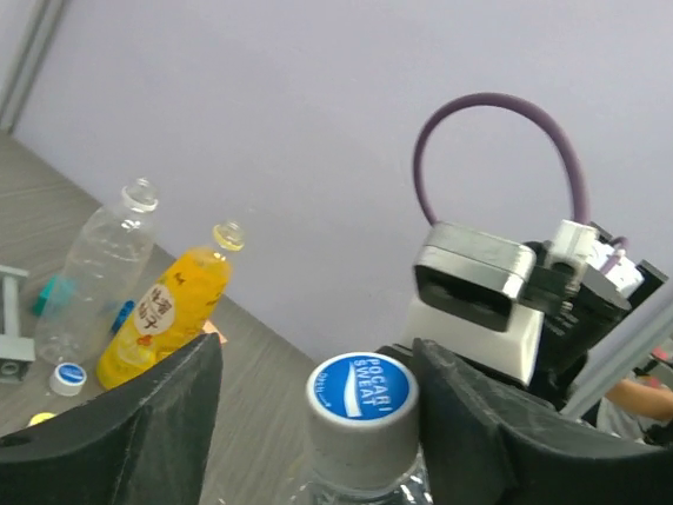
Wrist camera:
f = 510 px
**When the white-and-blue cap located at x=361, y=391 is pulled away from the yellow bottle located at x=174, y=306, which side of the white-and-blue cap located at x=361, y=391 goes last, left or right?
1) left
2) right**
1

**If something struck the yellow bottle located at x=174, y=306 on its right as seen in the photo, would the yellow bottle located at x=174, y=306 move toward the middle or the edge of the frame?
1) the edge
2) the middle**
1

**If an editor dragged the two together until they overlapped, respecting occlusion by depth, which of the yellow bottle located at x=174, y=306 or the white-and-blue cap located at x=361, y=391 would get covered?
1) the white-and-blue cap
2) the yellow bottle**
2

